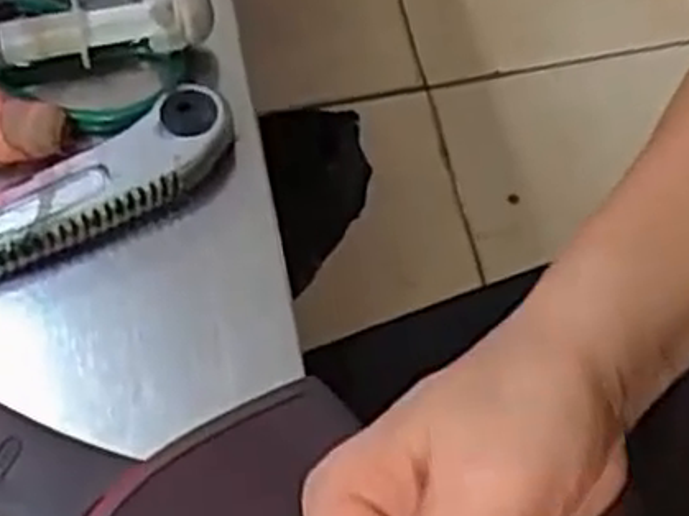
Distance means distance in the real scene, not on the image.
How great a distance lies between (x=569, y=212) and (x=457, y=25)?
0.451 m

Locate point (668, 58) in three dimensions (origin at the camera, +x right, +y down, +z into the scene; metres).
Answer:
(0.431, -0.267, 1.488)

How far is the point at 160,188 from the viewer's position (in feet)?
1.452

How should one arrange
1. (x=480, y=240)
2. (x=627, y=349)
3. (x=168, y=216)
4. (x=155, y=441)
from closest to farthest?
1. (x=627, y=349)
2. (x=155, y=441)
3. (x=168, y=216)
4. (x=480, y=240)

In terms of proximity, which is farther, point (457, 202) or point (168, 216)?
point (457, 202)

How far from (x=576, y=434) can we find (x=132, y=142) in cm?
23.7

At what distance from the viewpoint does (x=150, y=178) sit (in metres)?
0.438

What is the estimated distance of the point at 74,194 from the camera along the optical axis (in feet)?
1.420

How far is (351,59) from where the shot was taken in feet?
4.717

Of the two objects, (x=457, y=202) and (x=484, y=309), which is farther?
(x=457, y=202)

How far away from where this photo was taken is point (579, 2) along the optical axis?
177.3cm

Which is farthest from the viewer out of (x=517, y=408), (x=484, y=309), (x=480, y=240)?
(x=480, y=240)

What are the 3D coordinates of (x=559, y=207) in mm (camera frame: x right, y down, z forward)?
(268, -64, 1398)

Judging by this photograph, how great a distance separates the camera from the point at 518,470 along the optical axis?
0.877ft

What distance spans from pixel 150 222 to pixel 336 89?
3.401ft

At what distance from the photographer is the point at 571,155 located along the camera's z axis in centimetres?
143.4

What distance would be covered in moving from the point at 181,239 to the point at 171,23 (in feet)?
0.310

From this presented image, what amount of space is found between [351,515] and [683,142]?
0.165 m

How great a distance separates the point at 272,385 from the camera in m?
0.414

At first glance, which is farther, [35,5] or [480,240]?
[480,240]

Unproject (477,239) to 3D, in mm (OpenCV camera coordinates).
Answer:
(164, -24, 1385)

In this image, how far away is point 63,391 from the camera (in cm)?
41.3

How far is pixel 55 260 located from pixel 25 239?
1.6 cm
